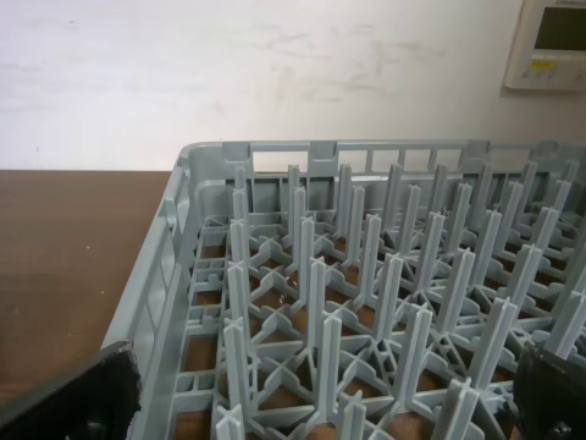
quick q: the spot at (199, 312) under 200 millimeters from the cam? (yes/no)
No
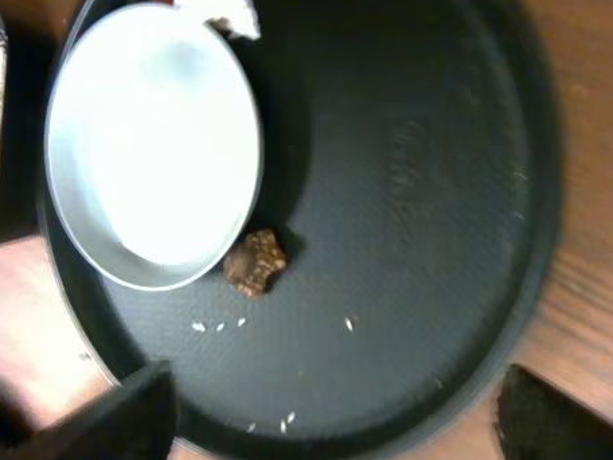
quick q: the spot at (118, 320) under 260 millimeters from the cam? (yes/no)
No
